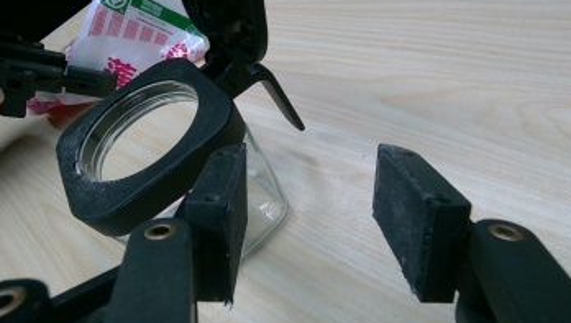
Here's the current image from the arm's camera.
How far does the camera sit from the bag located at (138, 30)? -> 29.4cm
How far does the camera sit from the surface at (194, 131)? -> 13.4cm
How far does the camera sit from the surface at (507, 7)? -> 24.5cm
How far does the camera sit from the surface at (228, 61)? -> 15.3cm
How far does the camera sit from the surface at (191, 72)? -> 16.1cm
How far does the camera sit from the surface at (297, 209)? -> 19.9cm
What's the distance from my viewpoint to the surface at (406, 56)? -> 24.6cm
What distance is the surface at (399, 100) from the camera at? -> 22.4cm
